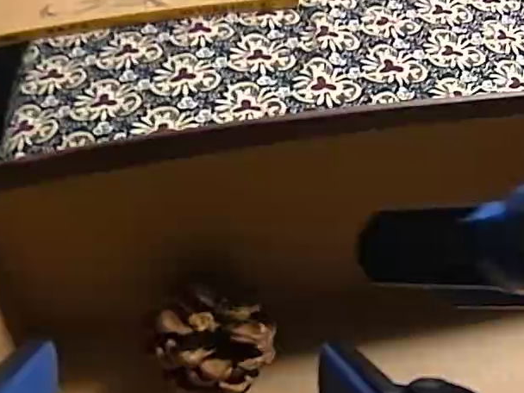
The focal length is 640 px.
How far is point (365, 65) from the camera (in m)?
0.391
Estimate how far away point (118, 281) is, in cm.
25.9
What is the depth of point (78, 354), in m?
0.274
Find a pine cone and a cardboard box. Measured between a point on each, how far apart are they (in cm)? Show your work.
Pine cone: pixel (215, 344), depth ≈ 24.0 cm
Cardboard box: pixel (67, 246), depth ≈ 24.0 cm
Difference in the image plane ≈ 6.7 cm
Depth difference = 24.0 - 24.0 = 0.0 cm
Total distance = √(difference in the image plane² + depth difference²) = √(6.7² + 0.0²) = 6.7 cm
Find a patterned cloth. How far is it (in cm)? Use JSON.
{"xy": [416, 2], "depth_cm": 43.1}
